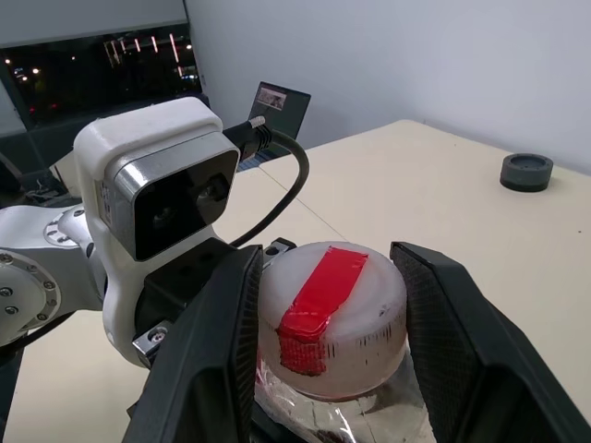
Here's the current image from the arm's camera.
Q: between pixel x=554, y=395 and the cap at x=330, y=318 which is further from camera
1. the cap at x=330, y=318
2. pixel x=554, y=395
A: 1.
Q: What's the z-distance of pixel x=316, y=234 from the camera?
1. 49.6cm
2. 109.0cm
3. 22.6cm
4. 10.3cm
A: 1.
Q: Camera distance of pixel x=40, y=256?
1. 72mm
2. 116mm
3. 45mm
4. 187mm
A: 4.
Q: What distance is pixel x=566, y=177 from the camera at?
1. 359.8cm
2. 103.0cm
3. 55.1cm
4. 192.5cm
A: 3.
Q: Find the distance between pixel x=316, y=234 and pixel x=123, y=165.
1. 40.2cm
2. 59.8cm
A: 1.
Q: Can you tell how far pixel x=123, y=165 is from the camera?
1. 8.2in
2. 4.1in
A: 2.
